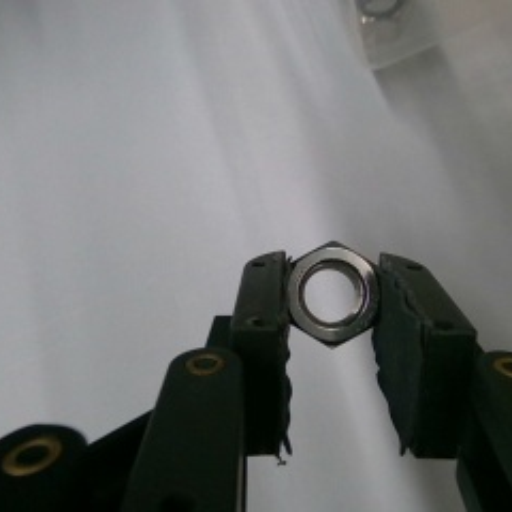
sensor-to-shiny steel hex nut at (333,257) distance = 0.107m
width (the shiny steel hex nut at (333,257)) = 0.021m
